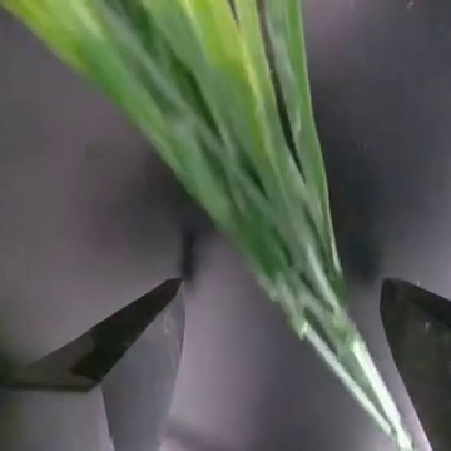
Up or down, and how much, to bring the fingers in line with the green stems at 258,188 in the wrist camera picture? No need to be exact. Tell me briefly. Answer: The green stems at 258,188 is 3 cm up.
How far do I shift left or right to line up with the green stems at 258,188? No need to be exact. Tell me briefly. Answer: Roughly 1 cm left.
